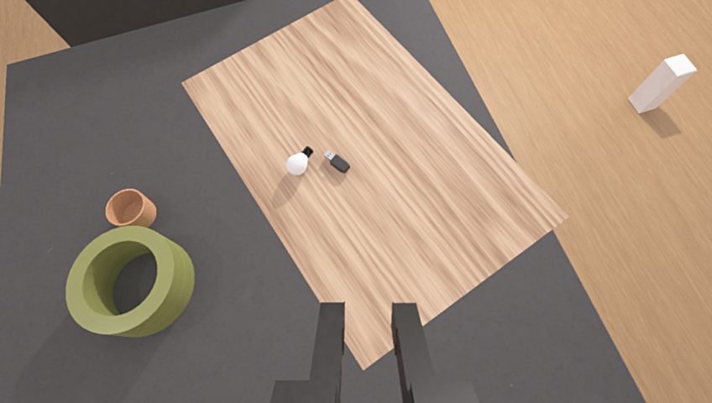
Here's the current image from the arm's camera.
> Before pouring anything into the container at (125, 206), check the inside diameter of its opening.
Around 41 millimetres.
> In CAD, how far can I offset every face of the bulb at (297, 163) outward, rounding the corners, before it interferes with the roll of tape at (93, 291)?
Around 149 millimetres.
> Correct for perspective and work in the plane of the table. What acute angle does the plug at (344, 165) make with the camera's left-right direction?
Around 40 degrees.
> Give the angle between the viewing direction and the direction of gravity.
Around 23 degrees.
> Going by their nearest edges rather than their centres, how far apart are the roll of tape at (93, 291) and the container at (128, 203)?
Around 12 millimetres.
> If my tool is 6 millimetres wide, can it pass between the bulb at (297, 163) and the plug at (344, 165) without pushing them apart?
Yes.
